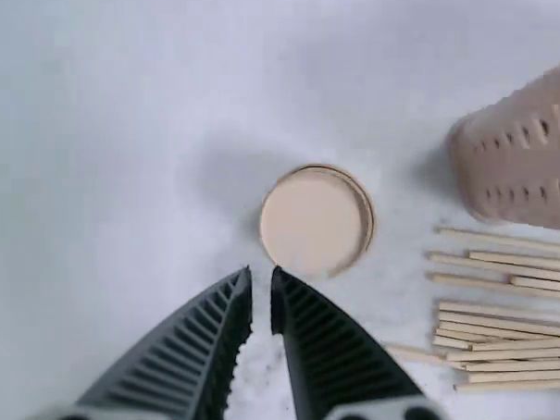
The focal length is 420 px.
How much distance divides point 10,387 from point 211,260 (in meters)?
0.183

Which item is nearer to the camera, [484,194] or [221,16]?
[484,194]

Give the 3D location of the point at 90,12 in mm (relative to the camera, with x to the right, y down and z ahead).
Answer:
(-137, -142, 300)

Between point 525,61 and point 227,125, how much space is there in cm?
19.4

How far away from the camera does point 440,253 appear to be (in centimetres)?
26.9

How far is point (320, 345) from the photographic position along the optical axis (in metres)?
0.102

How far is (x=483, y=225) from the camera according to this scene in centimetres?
26.4

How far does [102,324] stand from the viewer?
0.991 ft

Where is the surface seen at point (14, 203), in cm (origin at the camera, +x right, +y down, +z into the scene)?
(-19.8, -0.5, 31.1)

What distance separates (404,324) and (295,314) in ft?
0.592

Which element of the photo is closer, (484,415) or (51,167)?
(484,415)

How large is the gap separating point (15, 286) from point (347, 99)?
27.7 cm

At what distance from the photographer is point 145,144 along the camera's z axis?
0.297m

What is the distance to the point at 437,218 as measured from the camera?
27.0cm

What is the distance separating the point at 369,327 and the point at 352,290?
2.7 centimetres

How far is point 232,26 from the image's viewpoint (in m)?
0.286

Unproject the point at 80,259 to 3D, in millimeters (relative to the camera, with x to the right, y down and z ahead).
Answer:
(-145, 36, 304)

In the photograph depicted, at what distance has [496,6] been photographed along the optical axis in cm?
26.3

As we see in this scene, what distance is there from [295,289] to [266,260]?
16.0cm

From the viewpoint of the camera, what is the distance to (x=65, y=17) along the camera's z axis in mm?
303
